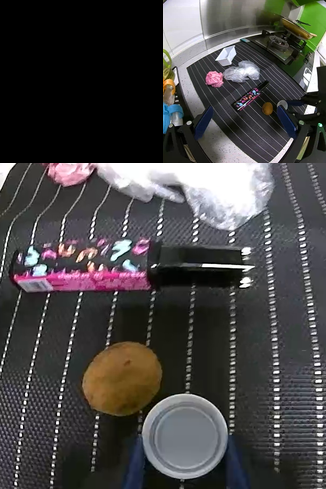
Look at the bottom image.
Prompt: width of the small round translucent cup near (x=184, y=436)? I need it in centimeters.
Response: 3.2

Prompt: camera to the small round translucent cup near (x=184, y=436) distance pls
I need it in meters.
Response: 0.121

